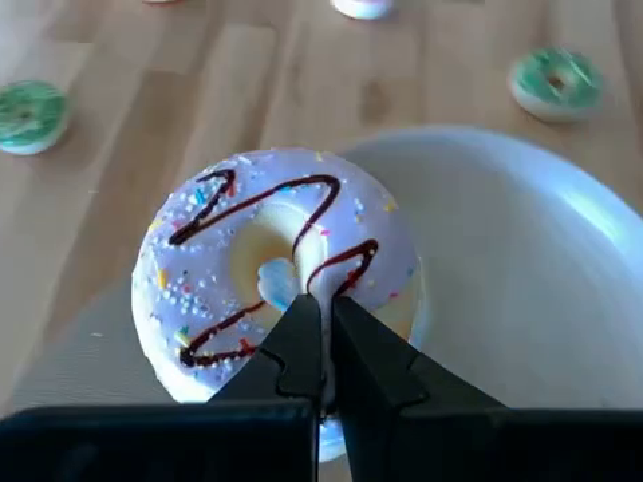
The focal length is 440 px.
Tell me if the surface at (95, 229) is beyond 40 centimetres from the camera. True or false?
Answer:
False.
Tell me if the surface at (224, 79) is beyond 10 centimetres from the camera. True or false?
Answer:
True.
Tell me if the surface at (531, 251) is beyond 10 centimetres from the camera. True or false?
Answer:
True.
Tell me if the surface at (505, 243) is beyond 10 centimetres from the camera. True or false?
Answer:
True.
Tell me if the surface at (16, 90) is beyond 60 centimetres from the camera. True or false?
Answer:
False.
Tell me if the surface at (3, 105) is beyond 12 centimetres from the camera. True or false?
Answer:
True.
